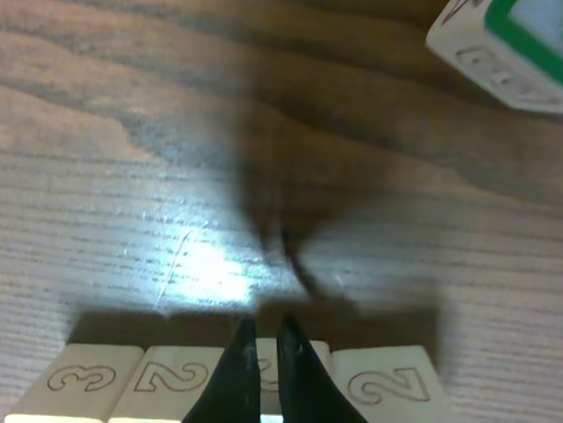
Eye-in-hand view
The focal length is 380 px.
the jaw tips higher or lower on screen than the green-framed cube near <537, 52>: lower
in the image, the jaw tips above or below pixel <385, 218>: below
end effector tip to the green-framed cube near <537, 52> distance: 8.4 centimetres
